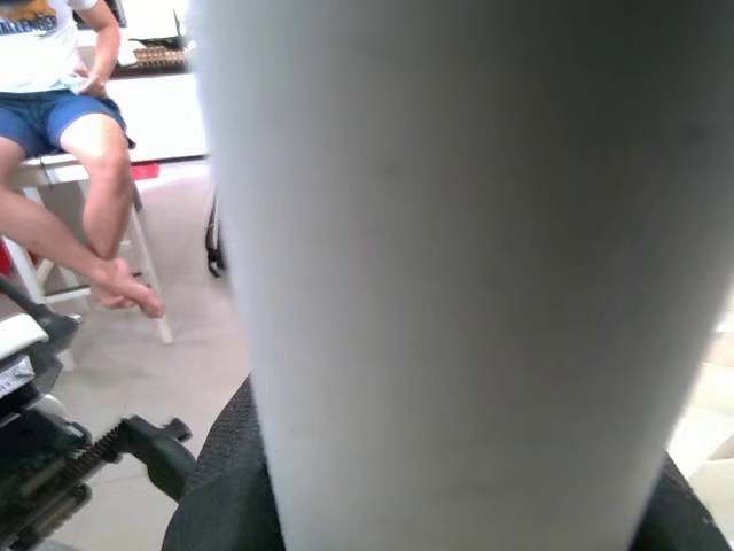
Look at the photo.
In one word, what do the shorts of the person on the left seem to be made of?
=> Fabric
Is the seated person @ x=69, y=139 nearer to the point the photo was taken from than the spot at pixel x=223, y=486? Answer yes or no.
=> No.
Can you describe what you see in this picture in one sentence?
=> A large, smooth grey object fills much of the view close to the camera, with a barefoot person in blue shorts sitting on a white stool at the left and some black equipment at the lower left.
